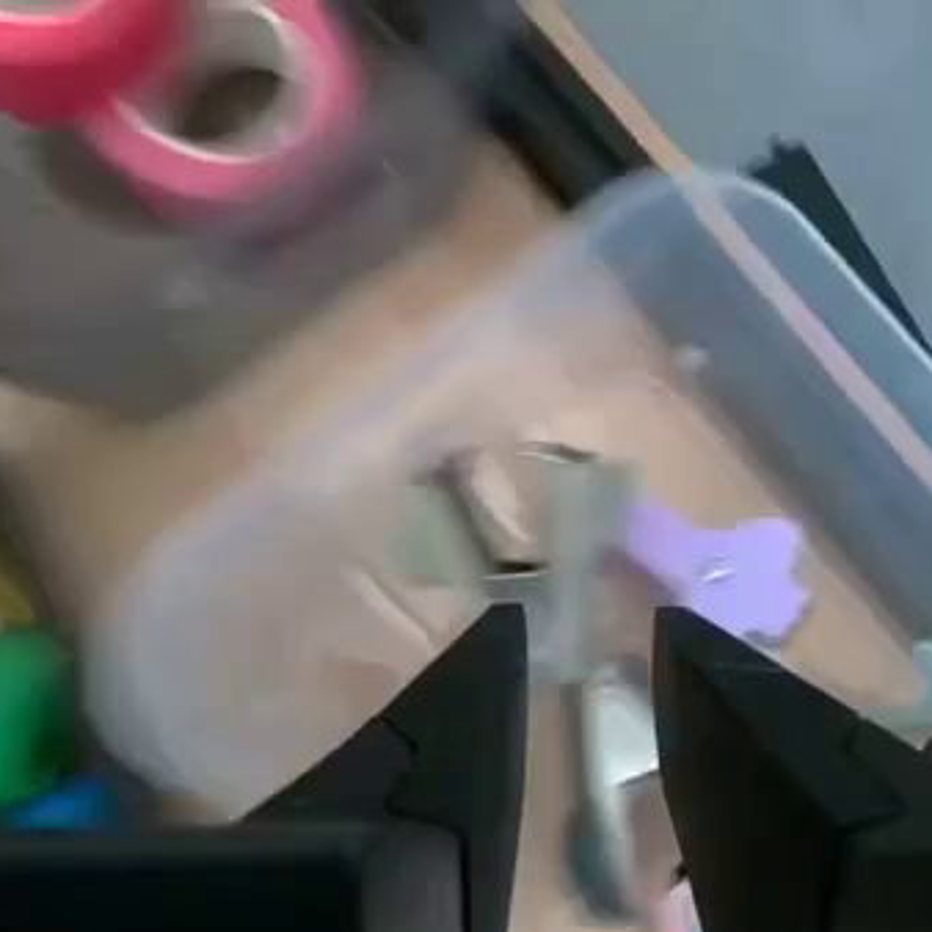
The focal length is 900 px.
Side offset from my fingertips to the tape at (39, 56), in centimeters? 10.6 cm to the left
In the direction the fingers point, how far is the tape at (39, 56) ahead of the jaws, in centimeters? 10.1 cm
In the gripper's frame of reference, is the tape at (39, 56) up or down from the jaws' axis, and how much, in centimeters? 7.5 cm up
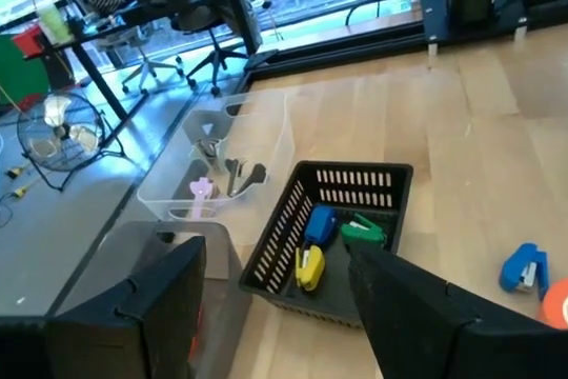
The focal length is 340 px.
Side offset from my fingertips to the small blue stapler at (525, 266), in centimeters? 19.9 cm to the right
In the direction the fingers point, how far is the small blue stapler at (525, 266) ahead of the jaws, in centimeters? 12.2 cm
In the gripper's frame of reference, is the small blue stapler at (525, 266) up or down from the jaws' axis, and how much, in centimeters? 8.2 cm down
